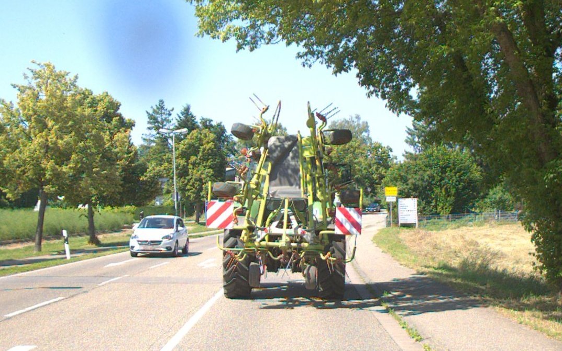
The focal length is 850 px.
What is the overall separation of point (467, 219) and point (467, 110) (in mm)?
50552

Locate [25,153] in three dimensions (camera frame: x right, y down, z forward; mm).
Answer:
(-12198, -982, 40743)

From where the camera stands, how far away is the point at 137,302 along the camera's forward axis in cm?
1514

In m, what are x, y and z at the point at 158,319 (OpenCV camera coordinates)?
(-1.83, 2.06, 12.64)

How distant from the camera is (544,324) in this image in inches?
436

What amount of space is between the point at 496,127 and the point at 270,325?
5615mm

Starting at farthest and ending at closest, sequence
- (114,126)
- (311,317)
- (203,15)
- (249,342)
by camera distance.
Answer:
(114,126) → (203,15) → (311,317) → (249,342)

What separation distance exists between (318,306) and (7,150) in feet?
99.0

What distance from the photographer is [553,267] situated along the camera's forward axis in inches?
605

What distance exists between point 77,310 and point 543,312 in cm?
754

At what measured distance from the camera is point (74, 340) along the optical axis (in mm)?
10545

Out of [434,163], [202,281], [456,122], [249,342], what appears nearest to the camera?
[249,342]

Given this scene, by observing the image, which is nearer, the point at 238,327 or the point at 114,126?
the point at 238,327

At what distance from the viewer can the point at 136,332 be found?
11.3 metres

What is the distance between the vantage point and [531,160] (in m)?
14.8

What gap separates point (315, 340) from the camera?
415 inches

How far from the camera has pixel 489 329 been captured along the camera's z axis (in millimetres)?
10860

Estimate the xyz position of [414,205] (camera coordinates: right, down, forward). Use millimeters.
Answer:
(10034, 2161, 63391)

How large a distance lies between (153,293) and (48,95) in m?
24.2

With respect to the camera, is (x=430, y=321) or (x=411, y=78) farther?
(x=411, y=78)

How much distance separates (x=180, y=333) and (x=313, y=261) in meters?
3.65

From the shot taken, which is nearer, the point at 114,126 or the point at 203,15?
the point at 203,15

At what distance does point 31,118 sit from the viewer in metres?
39.2
